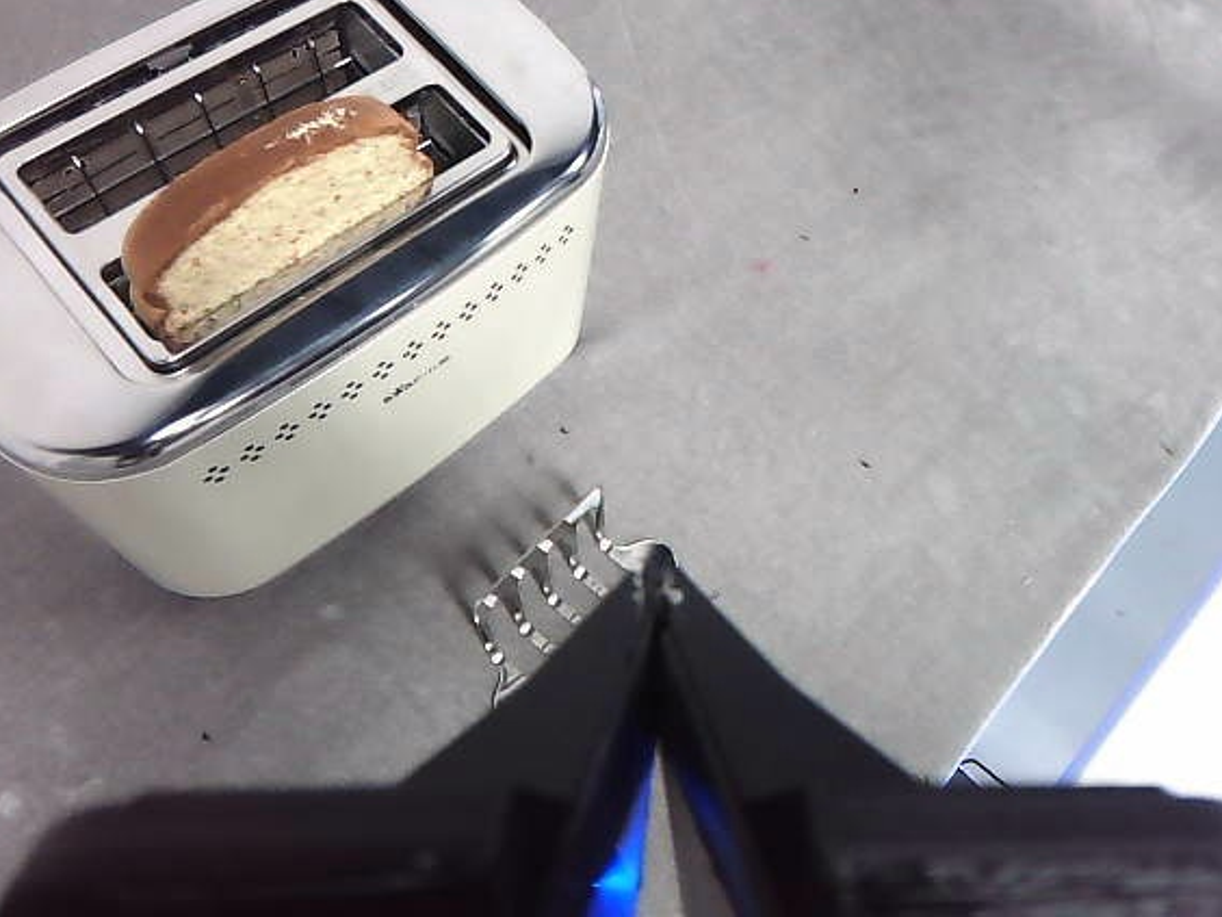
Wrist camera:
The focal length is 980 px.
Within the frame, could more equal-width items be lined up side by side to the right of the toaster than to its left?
yes
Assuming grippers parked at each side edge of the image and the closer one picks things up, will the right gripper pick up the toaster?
no
